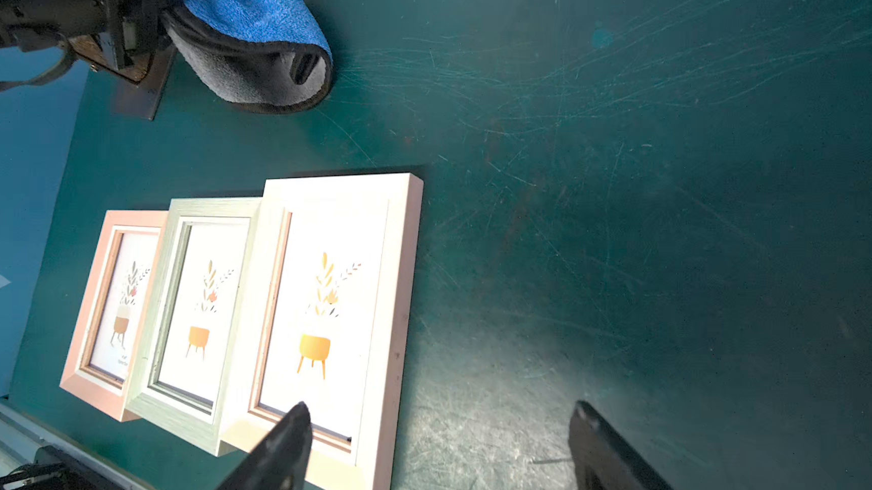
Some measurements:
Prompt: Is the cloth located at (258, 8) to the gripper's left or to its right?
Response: left

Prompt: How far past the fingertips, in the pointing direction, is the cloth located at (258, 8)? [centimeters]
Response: 24.4 centimeters

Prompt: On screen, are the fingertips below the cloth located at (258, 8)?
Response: yes

